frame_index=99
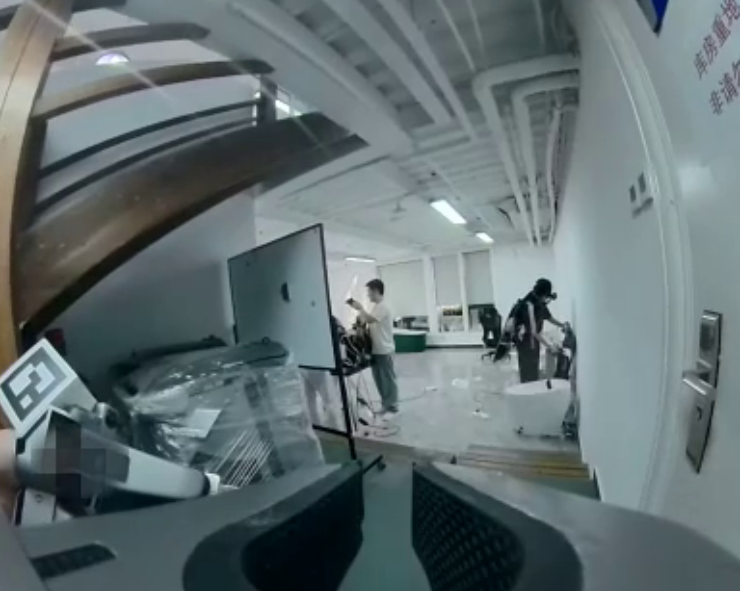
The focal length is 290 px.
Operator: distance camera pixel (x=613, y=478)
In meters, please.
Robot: Around 0.93 meters
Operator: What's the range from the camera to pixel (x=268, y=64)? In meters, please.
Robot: Around 1.16 meters
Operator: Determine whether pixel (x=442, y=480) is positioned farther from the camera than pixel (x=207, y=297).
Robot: No
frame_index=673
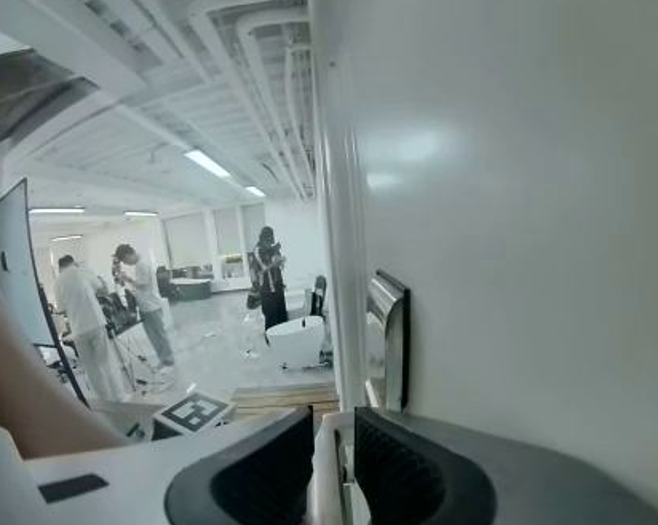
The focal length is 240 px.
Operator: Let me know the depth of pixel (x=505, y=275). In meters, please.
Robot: Around 0.06 meters
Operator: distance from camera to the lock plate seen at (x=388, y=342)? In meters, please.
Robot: Around 0.15 meters
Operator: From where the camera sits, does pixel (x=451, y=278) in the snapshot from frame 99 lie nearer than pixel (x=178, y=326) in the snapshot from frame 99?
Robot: No
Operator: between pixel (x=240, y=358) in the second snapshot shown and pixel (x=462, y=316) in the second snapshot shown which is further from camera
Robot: Pixel (x=240, y=358) in the second snapshot shown
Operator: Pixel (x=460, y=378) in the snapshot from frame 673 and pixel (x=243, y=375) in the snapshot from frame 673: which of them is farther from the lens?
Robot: Pixel (x=243, y=375) in the snapshot from frame 673
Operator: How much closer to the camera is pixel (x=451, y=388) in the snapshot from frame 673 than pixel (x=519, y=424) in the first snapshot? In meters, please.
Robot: 2.57 meters
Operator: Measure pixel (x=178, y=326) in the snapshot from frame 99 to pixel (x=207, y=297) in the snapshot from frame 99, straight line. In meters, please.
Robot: Around 0.35 meters
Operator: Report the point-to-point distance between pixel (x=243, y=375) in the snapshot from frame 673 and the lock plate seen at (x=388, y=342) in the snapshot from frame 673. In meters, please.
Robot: Around 2.86 meters
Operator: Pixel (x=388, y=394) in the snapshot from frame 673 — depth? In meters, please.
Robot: Around 0.15 meters
